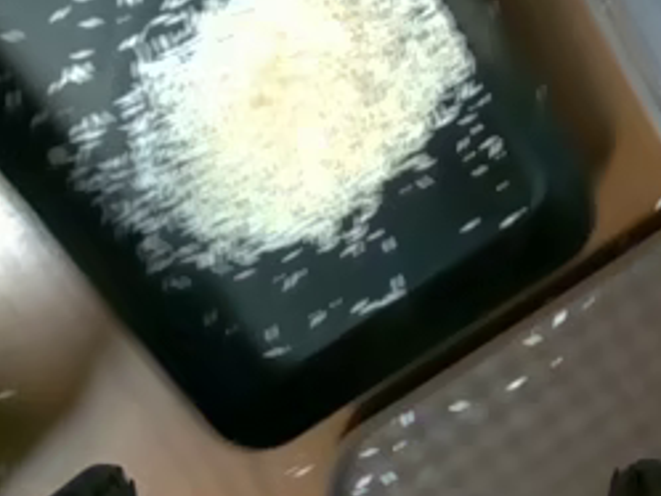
What's the z-distance of point (54, 383) from the camera? Reply in plain English. Depth: 15.6in.
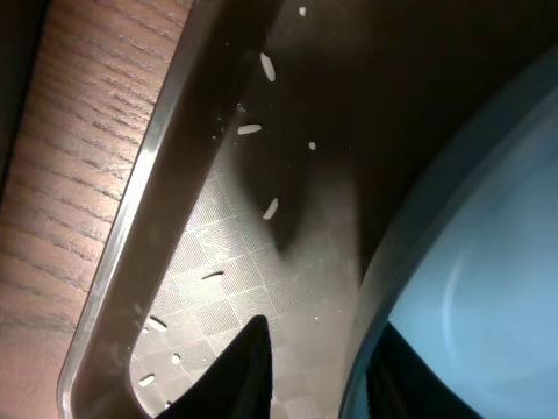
What's the z-distance of point (213, 293) from the camera? Reply in plain English. Depth: 4.7in.
